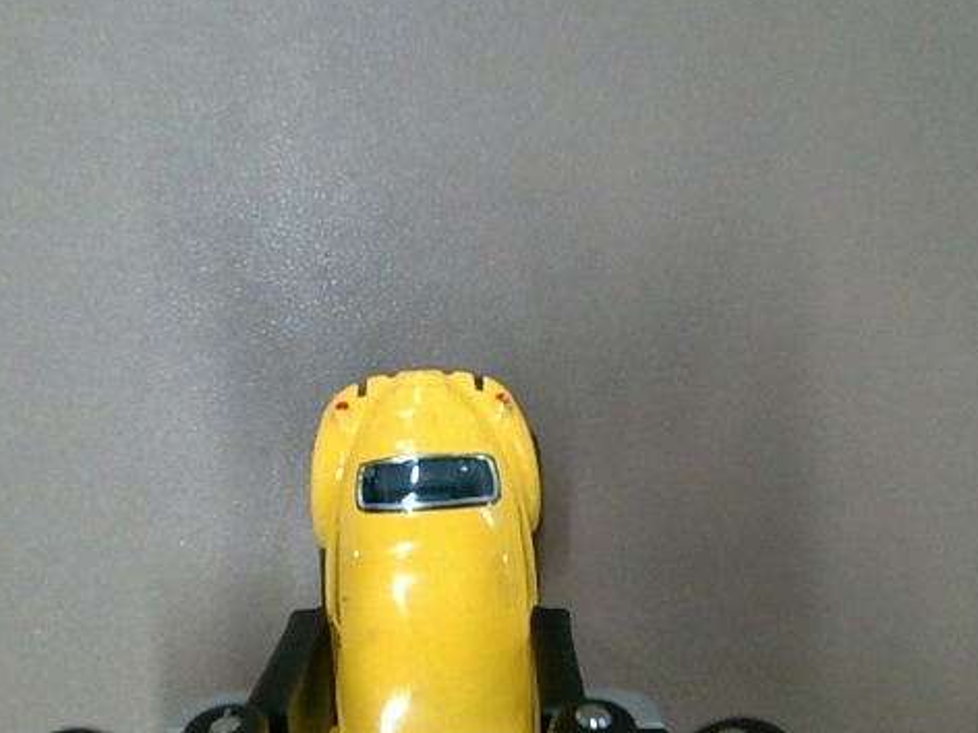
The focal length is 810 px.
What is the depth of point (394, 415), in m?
0.15
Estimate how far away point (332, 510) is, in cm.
14.9
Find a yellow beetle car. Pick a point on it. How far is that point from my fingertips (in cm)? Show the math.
Where the fingertips would meet: pixel (430, 647), depth ≈ 16.4 cm
Yellow beetle car: pixel (425, 456), depth ≈ 14.4 cm
Ahead = object depth - fingertip depth = 14.4 - 16.4 = -2.0 cm
Right of the fingertips ≈ 0.0 cm
Down from the fingertips ≈ -4.2 cm
Straight-line distance = √(ahead² + right² + down²) = √((-2.0)² + 0.0² + (-4.2)²) = 4.7 cm
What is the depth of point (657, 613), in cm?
18.3
